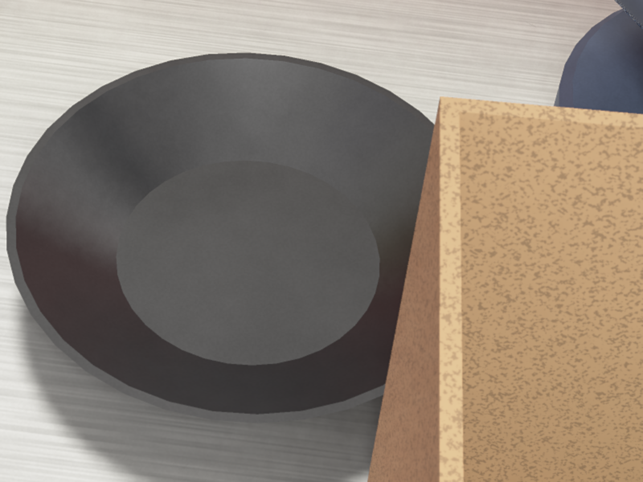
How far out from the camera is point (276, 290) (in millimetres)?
497

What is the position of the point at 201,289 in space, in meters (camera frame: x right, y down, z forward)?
(-0.039, 0.016, 0.495)

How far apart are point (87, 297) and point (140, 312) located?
1.8cm

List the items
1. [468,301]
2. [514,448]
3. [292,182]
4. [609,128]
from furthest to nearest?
[292,182] > [514,448] > [468,301] > [609,128]

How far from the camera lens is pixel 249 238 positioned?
0.510 meters

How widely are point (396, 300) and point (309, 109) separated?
0.083 meters

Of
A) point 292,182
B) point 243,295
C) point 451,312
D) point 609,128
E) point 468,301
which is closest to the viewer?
point 451,312

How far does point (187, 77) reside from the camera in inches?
20.99

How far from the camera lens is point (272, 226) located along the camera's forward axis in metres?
0.514

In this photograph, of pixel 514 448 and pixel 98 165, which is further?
pixel 98 165

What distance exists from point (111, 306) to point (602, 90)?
0.183 meters

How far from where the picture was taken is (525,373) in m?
0.391

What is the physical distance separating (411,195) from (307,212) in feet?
0.117

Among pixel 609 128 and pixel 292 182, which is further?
pixel 292 182

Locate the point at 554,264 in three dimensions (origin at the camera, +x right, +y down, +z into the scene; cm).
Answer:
(5.4, 0.6, 35.7)

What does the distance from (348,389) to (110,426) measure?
7.4cm

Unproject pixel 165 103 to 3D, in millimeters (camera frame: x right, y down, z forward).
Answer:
(-54, -48, 530)

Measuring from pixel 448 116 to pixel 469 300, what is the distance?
65 mm

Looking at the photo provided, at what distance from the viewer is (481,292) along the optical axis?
14.43 inches

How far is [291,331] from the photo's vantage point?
48.7 cm

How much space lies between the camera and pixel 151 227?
0.510m

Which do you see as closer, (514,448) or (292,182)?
(514,448)

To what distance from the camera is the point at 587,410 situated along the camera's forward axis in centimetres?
40.2
